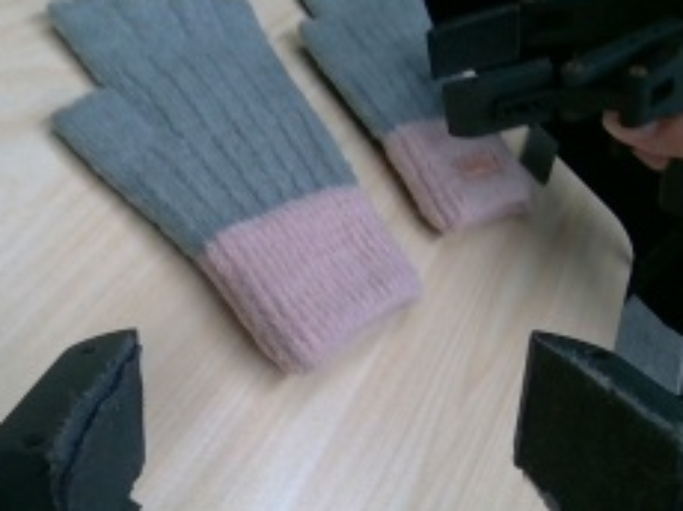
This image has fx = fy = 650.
compared to the ribbed grey knit glove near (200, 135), the pink cuff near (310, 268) is more to the right in this shot.
For the ribbed grey knit glove versus the pink cuff in the camera frame, the vertical direction is up.
